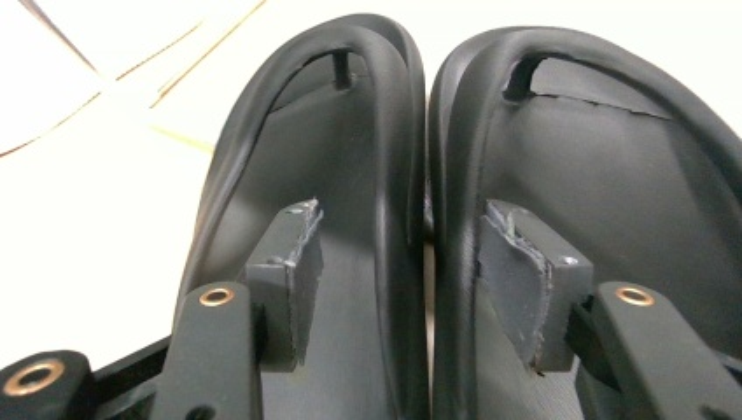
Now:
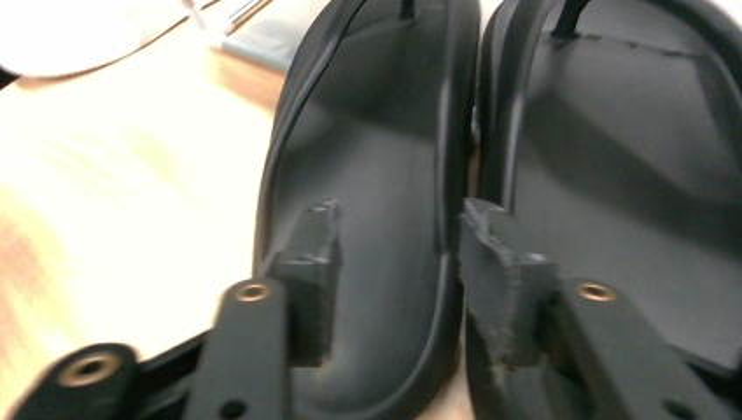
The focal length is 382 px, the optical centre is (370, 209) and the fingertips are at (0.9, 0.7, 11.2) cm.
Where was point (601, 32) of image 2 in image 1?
[558, 90]
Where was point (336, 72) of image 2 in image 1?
[265, 158]
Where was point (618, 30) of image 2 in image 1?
[576, 88]
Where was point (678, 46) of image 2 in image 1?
[642, 106]
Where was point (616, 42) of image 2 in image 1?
[577, 101]
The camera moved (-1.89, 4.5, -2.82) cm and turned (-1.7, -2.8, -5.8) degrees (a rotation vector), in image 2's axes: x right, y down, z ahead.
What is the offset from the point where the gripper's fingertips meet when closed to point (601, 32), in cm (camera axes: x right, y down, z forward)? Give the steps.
In image 1: (558, 90)
Lens distortion: small
With the camera's turn undone = (558, 90) rotated by (1.7, 2.8, 5.8) degrees = (596, 95)
Disparity in y = 95 - 32 = 63 px
Pixels from centre = 95 - 209 = -114 px
Depth = (focal length * move down - pixels from centre * move ahead) / disparity = (382 * 4.5 - (-114) * (-2.82)) / 63 = (1719 - 321.48) / 63 = 1397.52 / 63 = 22.2 cm
Right of the camera ~ 13.6 cm
Down from the camera ~ -10.4 cm
Offset = (right, down, depth) - fingertips = (13.6, -10.4, 22.2) - (0.9, 0.7, 11.2) = (12.7, -11.1, 11.0) cm
Between the fingers? no
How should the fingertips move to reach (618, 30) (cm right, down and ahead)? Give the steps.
In image 1: (576, 88)
Lens distortion: small
With the camera's turn undone = (576, 88) rotated by (1.7, 2.8, 5.8) degrees = (615, 95)
Disparity in y = 95 - 30 = 65 px
Pixels from centre = 95 - 209 = -114 px
Depth = (focal length * move down - pixels from centre * move ahead) / disparity = (382 * 4.5 - (-114) * (-2.82)) / 65 = (1719 - 321.48) / 65 = 1397.52 / 65 = 21.5 cm
Right of the camera ~ 14.2 cm
Down from the camera ~ -10.2 cm
Offset = (right, down, depth) - fingertips = (14.2, -10.2, 21.5) - (0.9, 0.7, 11.2) = (13.3, -10.9, 10.3) cm
Between the fingers? no
